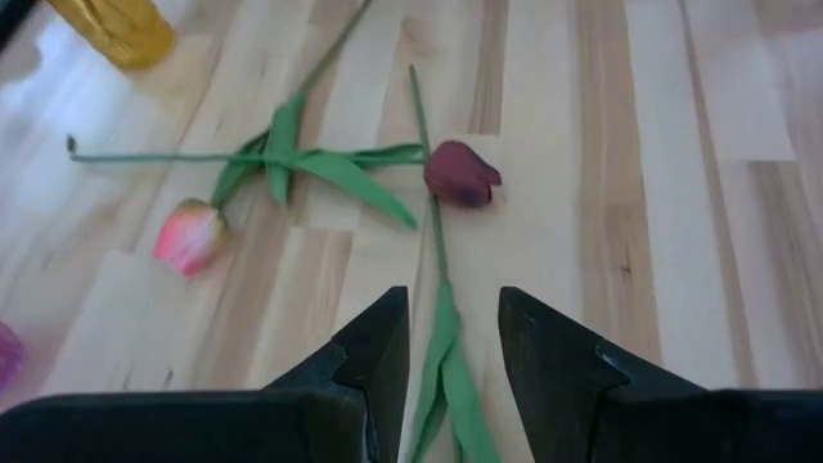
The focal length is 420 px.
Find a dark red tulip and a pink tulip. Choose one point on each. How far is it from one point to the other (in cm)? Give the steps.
Dark red tulip: pixel (458, 174), depth ≈ 24.6 cm
Pink tulip: pixel (196, 229), depth ≈ 25.3 cm
Difference across the image ≈ 16.3 cm
Depth difference = 25.3 - 24.6 = 0.7 cm
Total distance = sqrt(difference across the image^2 + depth difference^2) = sqrt(16.3^2 + 0.7^2) = 16.3 cm
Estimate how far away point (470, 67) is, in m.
0.317
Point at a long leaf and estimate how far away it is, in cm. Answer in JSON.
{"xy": [329, 166], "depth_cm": 27.5}
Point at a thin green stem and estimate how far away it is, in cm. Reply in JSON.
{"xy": [413, 71], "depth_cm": 32.1}
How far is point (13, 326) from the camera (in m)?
0.274
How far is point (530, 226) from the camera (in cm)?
25.4
